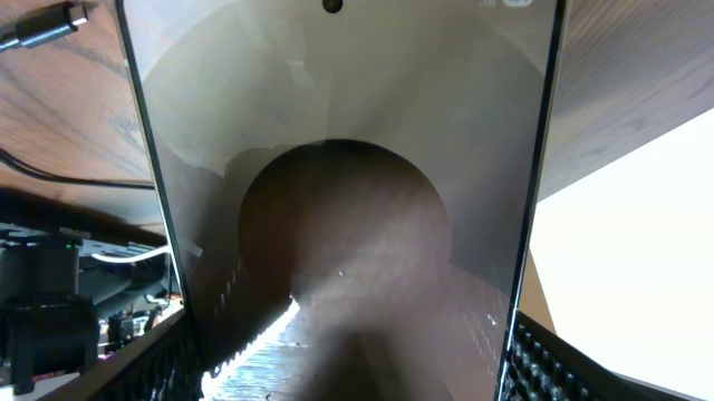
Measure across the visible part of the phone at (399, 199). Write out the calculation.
Real span ≈ 8.8 cm
Endpoints: (160, 199), (534, 199)
Apparent span = 534 − 160 = 374 px
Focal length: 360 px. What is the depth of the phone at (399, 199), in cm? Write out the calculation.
Distance from the camera = focal length × real span ÷ apparent span = 360 × 8.8 ÷ 374 = 8.5 cm
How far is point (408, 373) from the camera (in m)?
0.09
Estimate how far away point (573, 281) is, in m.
0.77
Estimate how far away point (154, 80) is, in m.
0.08
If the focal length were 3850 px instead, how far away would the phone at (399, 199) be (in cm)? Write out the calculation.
Distance from the camera = focal length × real span ÷ apparent span = 3850 × 8.8 ÷ 374 = 90.6 cm
